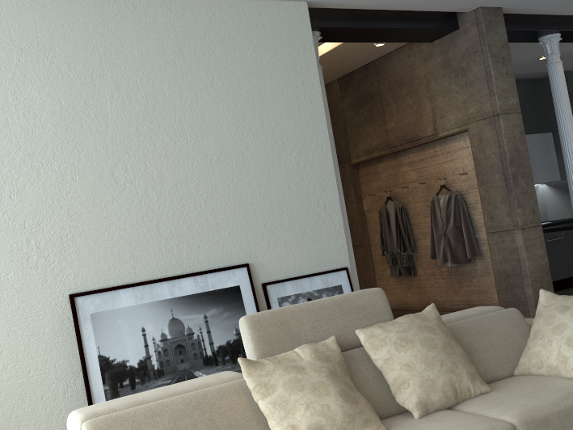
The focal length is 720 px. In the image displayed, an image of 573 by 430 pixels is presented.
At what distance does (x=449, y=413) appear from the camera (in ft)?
10.3

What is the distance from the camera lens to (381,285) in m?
8.17

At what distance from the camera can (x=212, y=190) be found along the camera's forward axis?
189 inches

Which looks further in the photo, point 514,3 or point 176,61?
point 514,3

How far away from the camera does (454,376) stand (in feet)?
10.8

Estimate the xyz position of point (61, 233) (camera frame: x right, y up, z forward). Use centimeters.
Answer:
(-134, -11, 431)

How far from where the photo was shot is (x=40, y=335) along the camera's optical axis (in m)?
4.20

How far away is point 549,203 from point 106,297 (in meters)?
8.02

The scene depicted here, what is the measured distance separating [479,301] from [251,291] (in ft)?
9.51

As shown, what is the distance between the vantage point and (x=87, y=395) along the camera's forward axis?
4.17 meters

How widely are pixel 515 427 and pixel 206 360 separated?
2.14 metres

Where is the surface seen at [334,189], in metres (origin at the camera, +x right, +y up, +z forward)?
(0.36, 0.19, 5.27)

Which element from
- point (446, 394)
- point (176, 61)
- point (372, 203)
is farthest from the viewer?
point (372, 203)

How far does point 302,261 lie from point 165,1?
6.60 feet

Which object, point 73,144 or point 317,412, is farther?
point 73,144

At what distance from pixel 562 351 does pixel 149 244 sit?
98.7 inches

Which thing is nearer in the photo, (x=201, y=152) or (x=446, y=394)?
(x=446, y=394)

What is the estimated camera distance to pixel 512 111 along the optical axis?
623 cm

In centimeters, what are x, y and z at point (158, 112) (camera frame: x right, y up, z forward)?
(-83, 67, 468)

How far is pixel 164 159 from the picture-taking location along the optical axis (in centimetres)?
467

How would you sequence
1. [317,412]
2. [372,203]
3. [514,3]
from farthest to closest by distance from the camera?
[372,203] > [514,3] > [317,412]

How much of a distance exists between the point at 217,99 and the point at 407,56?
2.90 meters

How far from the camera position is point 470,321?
3.74 metres
